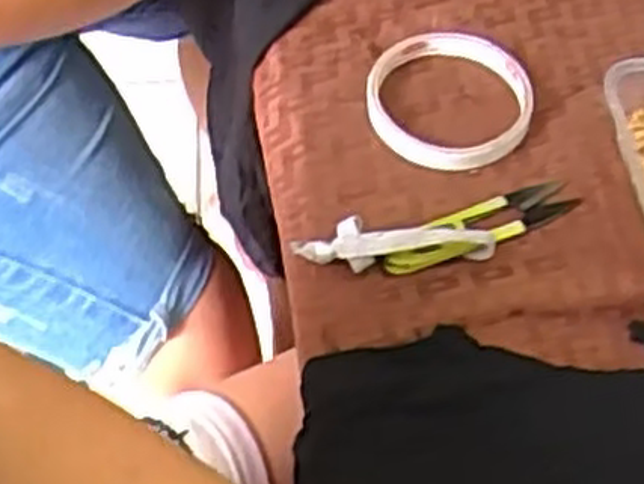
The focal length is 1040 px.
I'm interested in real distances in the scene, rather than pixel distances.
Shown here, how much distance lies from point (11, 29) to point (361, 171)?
7.54 inches

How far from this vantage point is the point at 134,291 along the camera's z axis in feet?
2.306

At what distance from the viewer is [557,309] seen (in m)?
0.468

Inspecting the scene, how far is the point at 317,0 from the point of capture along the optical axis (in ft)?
1.883

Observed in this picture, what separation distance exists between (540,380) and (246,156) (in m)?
0.235

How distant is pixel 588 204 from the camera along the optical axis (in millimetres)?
498

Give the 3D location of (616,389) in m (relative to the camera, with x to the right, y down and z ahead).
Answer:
(0.130, 0.065, 0.450)

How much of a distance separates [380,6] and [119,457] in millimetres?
318

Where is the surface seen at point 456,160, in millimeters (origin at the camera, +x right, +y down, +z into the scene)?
(67, -40, 509)

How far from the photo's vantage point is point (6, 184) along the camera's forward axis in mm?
683

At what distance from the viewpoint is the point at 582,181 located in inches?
19.88

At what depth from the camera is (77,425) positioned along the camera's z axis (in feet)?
1.143

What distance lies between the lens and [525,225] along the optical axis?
0.492 metres

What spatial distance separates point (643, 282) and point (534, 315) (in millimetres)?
54

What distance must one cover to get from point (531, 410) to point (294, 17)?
26.3cm

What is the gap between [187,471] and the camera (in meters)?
0.359

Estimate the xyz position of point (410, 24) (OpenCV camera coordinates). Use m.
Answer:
(0.049, -0.118, 0.557)
